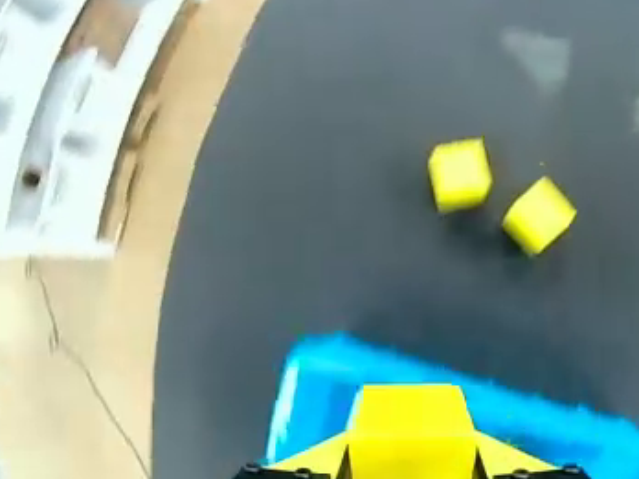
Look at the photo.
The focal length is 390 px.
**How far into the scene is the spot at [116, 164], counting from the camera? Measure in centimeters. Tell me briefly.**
In camera coordinates, the spot at [116, 164] has a depth of 132.7 cm.

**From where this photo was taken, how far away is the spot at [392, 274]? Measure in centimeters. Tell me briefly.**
The spot at [392, 274] appears at a camera distance of 25.5 cm.

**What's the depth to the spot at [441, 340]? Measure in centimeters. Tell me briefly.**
From the viewpoint of this photo, the spot at [441, 340] is 23.8 cm away.

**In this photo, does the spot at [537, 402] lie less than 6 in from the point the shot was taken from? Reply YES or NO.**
NO

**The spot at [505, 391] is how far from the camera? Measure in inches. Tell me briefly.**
Looking through the camera, the spot at [505, 391] is about 8.0 in away.

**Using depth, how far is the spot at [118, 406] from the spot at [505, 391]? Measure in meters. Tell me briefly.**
Taking depth into account, the spot at [118, 406] and the spot at [505, 391] are 1.544 m apart.

